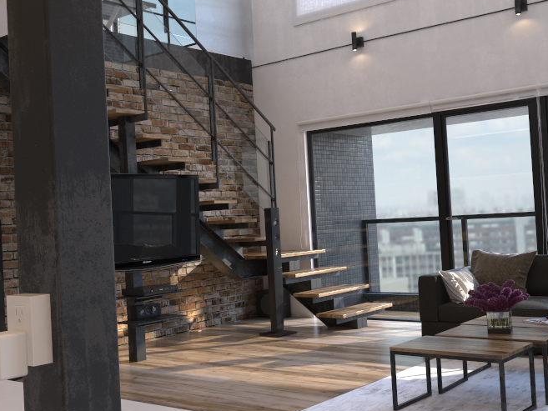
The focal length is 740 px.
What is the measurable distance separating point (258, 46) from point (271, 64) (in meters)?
0.31

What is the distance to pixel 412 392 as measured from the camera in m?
4.45

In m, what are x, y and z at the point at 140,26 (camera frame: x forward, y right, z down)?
(5.97, -1.08, -1.45)

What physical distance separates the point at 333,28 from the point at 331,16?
13 cm

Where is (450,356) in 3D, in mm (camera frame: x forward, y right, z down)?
(3826, 918, 783)

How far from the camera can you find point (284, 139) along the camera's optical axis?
8278 millimetres

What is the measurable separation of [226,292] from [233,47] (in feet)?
8.91

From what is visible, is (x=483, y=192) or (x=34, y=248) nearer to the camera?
(x=34, y=248)

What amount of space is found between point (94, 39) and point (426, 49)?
6.41 m

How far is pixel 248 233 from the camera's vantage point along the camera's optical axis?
27.4 feet

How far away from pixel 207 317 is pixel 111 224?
22.3 ft

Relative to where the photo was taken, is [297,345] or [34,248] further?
[297,345]

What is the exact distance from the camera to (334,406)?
422cm

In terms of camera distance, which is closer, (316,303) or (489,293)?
(489,293)

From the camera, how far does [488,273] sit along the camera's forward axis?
19.8 ft

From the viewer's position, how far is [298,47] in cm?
813

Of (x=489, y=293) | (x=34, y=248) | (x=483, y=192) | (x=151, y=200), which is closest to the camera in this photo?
(x=34, y=248)

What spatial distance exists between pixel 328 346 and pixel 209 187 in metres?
1.74

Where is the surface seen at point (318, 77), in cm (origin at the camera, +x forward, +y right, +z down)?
(796, 48, -138)

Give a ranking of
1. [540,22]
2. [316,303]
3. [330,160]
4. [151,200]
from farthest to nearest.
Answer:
[330,160]
[316,303]
[540,22]
[151,200]

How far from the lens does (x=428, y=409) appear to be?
4037 millimetres

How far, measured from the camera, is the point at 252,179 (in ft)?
22.9

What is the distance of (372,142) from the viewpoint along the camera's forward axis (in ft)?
25.0
